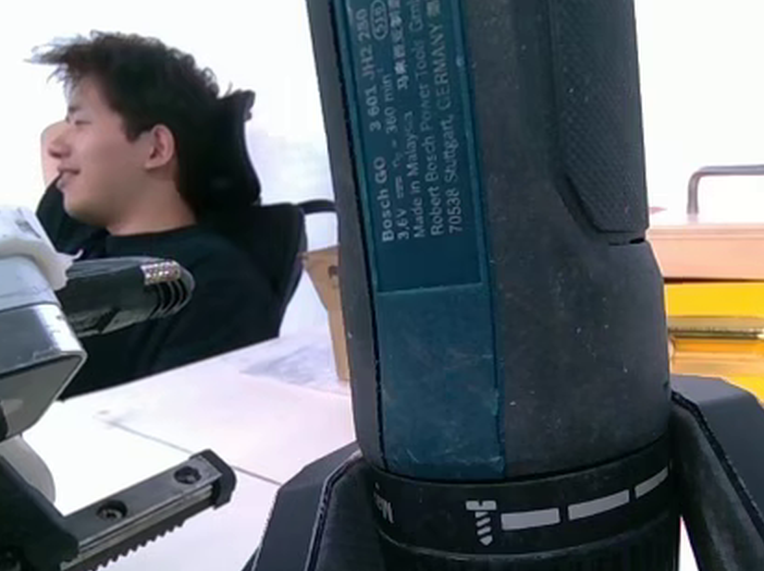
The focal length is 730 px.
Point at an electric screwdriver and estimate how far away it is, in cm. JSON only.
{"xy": [502, 279], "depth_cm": 7.0}
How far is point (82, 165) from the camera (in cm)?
91.5
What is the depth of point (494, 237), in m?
0.070
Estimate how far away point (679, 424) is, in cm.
8.2
